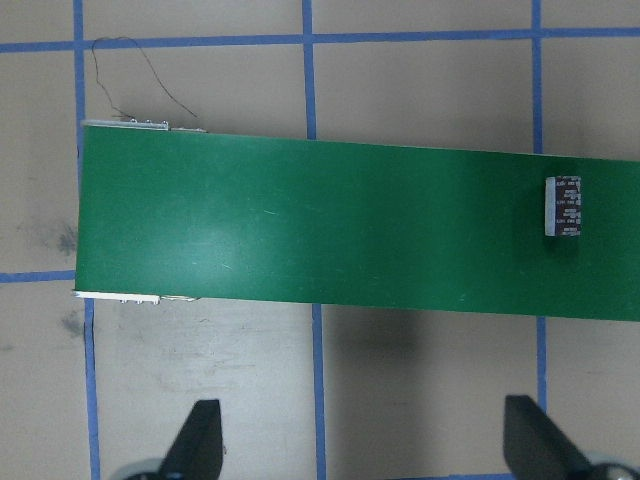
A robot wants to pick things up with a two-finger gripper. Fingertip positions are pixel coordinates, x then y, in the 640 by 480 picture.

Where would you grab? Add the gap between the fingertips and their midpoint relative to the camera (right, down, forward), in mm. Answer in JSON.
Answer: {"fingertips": [[533, 206], [582, 207]], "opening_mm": 45, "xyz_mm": [214, -30, 423]}

